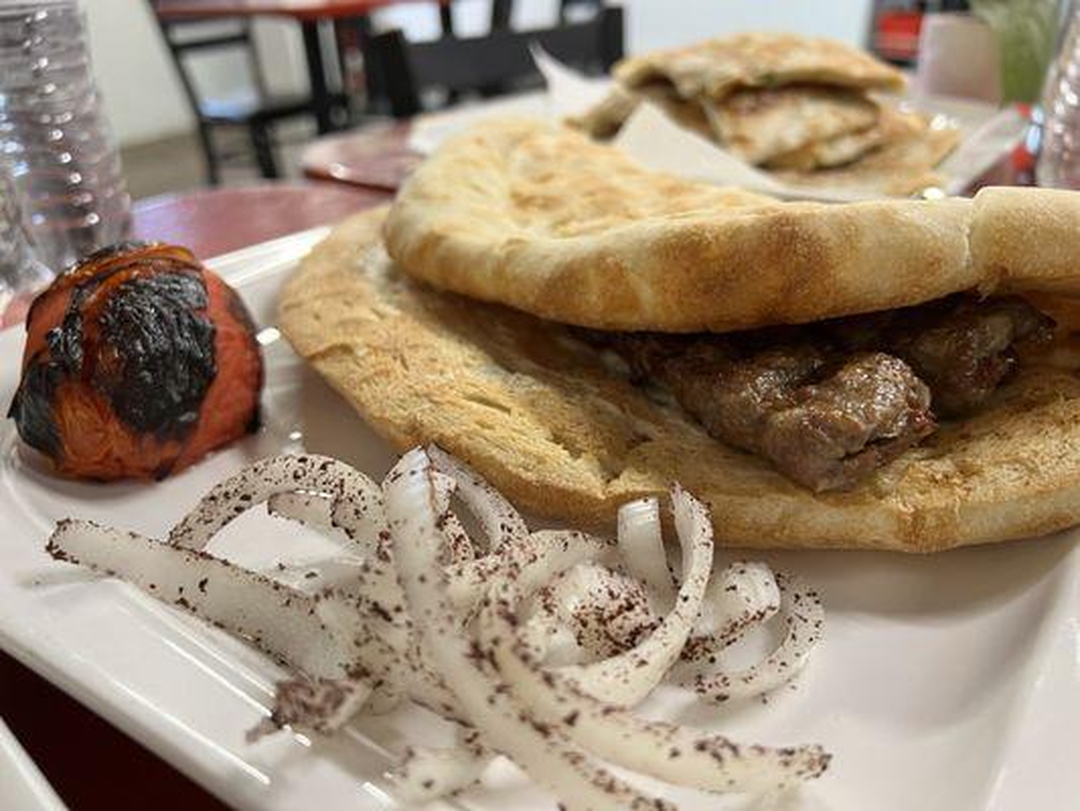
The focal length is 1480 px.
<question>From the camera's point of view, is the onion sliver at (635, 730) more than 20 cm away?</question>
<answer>Yes.</answer>
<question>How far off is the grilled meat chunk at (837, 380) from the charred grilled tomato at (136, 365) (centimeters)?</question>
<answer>Roughly 15.4 cm in a straight line.</answer>
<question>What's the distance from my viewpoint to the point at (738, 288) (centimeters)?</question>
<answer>Maybe 31.8 cm.</answer>
